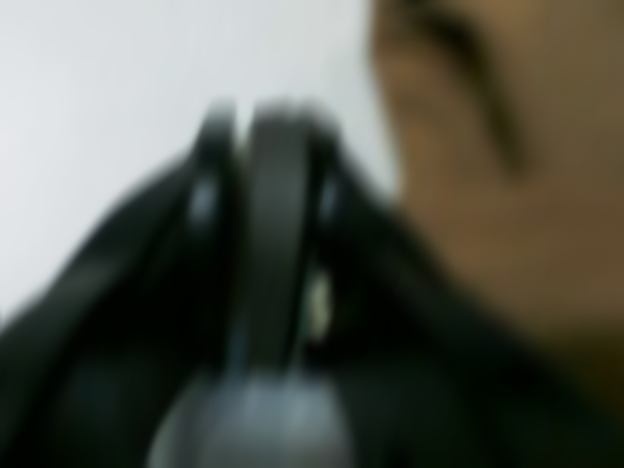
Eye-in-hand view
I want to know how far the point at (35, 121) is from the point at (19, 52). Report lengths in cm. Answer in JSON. {"result_cm": 1.4}
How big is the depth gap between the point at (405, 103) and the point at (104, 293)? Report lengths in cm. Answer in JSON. {"result_cm": 5.6}
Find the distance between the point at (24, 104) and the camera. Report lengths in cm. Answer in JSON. {"result_cm": 11.2}
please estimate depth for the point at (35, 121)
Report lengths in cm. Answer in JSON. {"result_cm": 11.3}
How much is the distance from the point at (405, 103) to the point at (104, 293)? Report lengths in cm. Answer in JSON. {"result_cm": 7.9}
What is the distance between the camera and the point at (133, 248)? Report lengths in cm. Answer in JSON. {"result_cm": 8.2}
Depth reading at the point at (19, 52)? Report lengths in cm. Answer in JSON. {"result_cm": 11.3}
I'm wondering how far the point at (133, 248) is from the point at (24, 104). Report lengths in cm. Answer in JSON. {"result_cm": 4.9}
